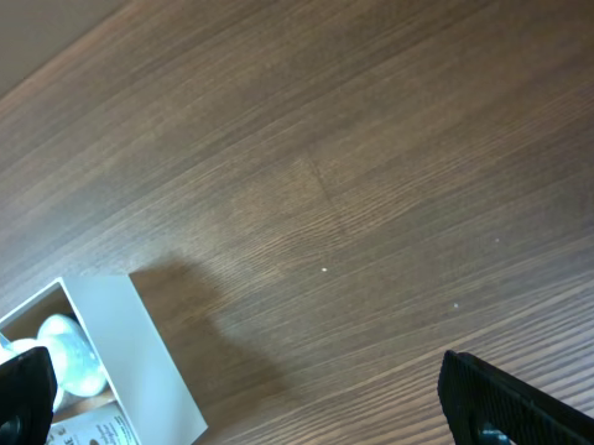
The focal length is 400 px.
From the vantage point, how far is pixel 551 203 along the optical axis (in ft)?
1.205

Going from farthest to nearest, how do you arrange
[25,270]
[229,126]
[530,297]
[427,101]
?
[25,270] > [229,126] > [427,101] > [530,297]

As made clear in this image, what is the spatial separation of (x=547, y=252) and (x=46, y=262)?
52.3 cm

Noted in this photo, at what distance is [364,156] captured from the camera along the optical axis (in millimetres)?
401

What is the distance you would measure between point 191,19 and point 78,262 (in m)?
0.313

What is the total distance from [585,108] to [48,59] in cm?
58.8

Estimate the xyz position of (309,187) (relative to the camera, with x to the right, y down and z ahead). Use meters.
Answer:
(0.012, -0.035, 0.407)

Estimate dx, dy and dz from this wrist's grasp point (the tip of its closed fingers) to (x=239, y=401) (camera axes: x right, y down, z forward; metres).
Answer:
(-0.048, 0.144, 0.302)

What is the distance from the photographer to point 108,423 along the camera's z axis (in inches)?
11.89

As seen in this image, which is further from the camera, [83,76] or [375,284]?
[83,76]

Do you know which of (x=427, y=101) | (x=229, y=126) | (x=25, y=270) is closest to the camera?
(x=427, y=101)

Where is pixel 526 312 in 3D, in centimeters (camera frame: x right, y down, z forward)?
(19.5, 7.7, 36.2)

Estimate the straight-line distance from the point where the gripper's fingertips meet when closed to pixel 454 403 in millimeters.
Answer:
46

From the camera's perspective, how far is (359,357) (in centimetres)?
38.1

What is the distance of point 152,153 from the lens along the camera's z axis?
44.3cm

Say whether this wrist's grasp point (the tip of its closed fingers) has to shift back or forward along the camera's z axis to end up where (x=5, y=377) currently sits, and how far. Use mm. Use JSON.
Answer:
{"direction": "back", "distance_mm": 26}

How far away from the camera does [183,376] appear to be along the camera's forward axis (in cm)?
40.9

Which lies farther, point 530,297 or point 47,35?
point 47,35

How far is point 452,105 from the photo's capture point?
0.391 metres

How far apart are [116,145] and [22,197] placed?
0.482 feet

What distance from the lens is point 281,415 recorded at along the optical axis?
1.273ft

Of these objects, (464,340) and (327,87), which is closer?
(464,340)

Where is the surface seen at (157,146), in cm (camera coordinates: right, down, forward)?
(-15.9, -8.7, 44.4)

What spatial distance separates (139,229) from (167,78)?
0.177 meters

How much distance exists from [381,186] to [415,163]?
37 mm

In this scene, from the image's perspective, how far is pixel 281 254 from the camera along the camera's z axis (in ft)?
1.328

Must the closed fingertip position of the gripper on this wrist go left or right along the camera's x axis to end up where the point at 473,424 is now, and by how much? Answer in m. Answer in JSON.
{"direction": "right", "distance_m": 0.047}
